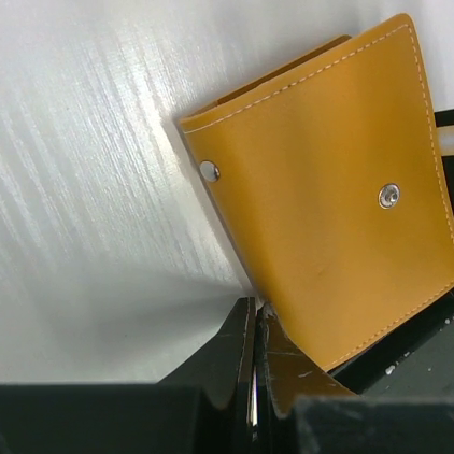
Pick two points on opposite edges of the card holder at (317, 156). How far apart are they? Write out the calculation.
Real size ≈ 7.6 cm
Edges: (238, 249), (438, 152)
Size in pixels = √((438 - 238)² + (249 - 152)²) = 222 px
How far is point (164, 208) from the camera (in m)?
0.127
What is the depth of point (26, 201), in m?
0.107
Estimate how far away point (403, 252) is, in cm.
15.0
